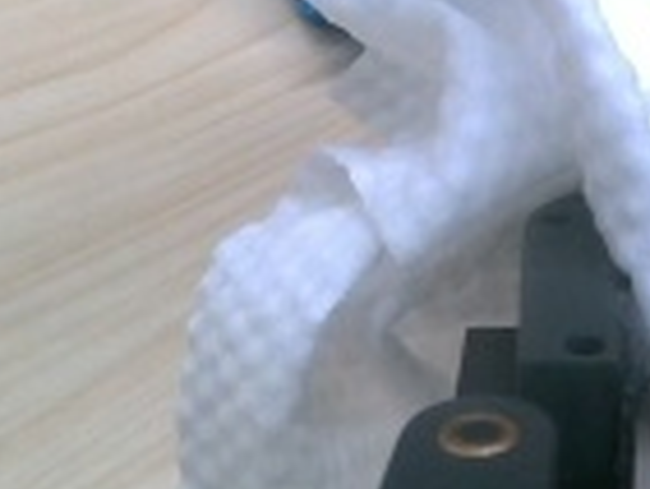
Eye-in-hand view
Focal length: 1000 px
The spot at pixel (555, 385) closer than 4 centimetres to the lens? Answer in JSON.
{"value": false}
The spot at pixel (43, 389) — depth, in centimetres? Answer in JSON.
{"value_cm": 22.6}
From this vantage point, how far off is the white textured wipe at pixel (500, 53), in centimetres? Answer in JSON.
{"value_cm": 10.0}
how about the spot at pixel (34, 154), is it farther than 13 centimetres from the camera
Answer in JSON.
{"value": true}
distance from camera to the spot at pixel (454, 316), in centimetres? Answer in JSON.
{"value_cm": 11.4}
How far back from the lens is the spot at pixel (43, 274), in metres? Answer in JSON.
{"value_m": 0.243}
